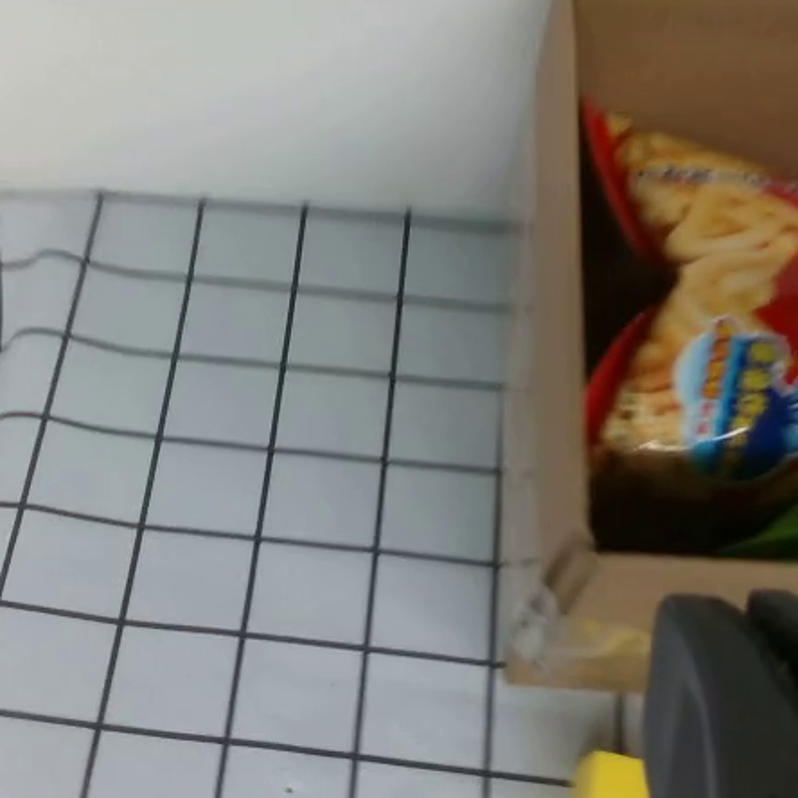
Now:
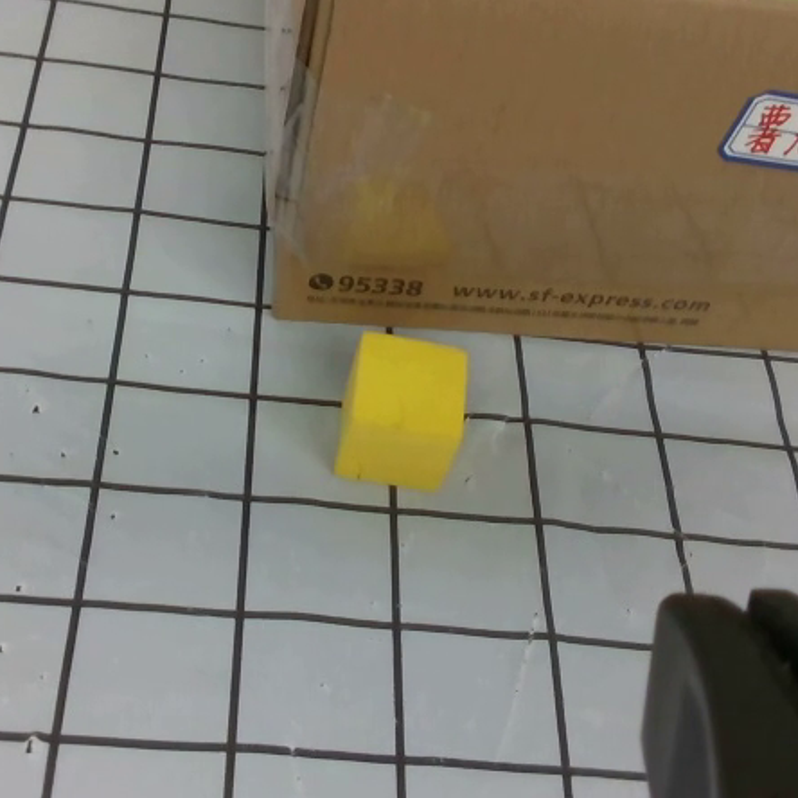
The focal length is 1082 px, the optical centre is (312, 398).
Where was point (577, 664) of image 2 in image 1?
out of view
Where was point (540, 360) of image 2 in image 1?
hidden
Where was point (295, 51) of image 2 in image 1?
[541, 579]
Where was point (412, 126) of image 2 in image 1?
[652, 637]
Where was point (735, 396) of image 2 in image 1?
out of view
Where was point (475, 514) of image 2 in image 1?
out of view
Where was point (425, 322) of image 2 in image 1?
hidden
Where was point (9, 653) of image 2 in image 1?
out of view
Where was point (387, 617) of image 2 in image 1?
out of view
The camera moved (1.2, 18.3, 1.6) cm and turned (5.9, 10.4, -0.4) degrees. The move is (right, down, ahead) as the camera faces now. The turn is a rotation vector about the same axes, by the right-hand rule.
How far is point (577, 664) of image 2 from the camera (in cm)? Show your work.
In image 1: out of view, so can't triangulate
Depth by eye ≈ 33.9 cm
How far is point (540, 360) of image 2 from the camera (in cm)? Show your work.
In image 1: hidden, so can't triangulate
Depth by eye ≈ 40.7 cm
